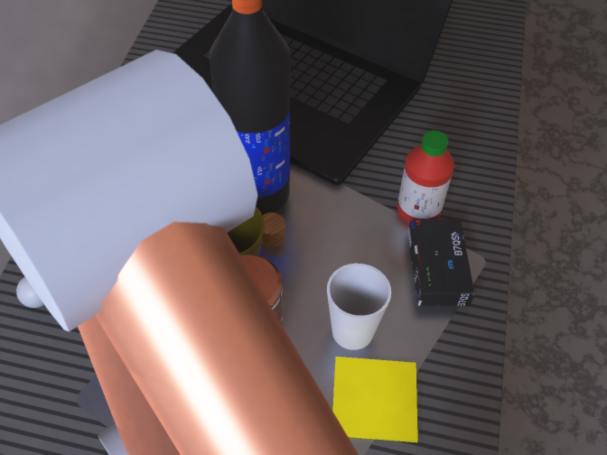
**Question:** Would you say the spot at (511, 329) is behind the box seen at (440, 263), depth-wise, from the camera's view?
**Answer:** yes

**Question:** What's the camera depth reading for the bottle seen at (256, 96)?
**Answer:** 76.6 cm, roughly.

**Question:** What's the camera's distance to the spot at (204, 106)?
**Answer:** Roughly 23.5 cm from the viewpoint.

**Question:** Determine the distance from the box seen at (440, 263) to the cup seen at (359, 300).
**Answer:** Roughly 11.4 cm.

